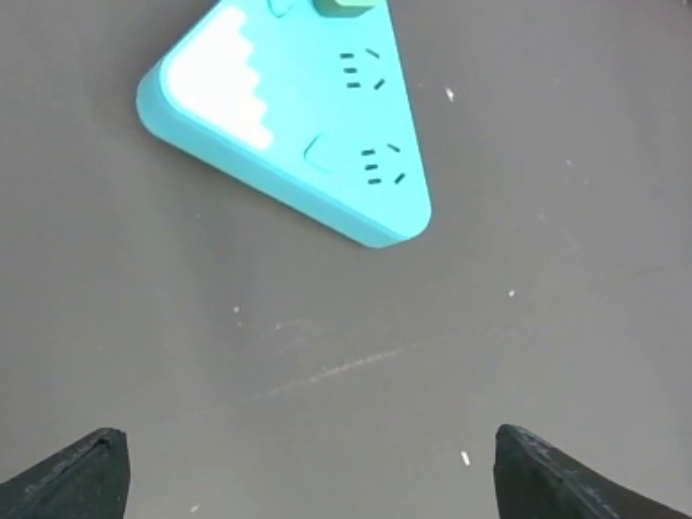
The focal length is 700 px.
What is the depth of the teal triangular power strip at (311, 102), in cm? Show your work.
Actual size ≈ 12.2 cm
Edge pixels: (205, 17), (428, 196)
Apparent size = sqrt((428 - 205)^2 + (196 - 17)^2) = 286 px
Depth = focal length * actual size / apparent size = 700 * 12.2 / 286 = 29.9 cm
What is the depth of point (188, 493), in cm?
31.9
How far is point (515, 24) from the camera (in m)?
0.36
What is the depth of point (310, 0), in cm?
28.9
